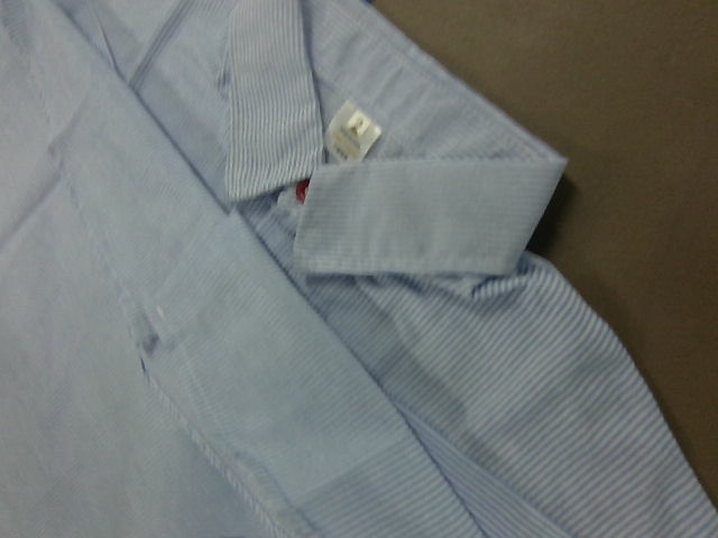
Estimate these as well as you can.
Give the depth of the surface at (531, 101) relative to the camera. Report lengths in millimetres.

204mm

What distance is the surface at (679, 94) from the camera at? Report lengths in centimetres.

18.1cm

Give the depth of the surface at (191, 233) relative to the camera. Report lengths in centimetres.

27.2cm

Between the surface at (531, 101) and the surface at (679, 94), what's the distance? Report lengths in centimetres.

5.0cm

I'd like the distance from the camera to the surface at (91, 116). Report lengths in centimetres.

32.4cm

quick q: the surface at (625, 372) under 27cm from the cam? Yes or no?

yes

